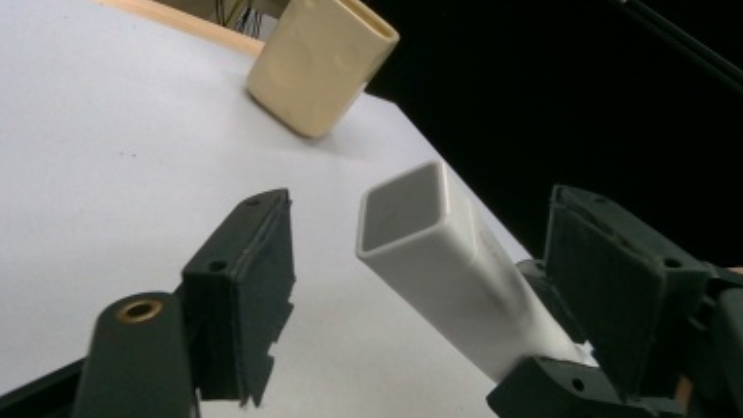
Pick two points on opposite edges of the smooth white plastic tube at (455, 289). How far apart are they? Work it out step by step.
Actual size ~ 2.3 cm
Opposite edges: (422, 314), (505, 253)
Size in the image = sqrt((505 - 422)**2 + (314 - 253)**2) = 103 px
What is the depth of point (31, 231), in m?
0.176
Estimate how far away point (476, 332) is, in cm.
10.1
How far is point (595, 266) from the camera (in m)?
0.083
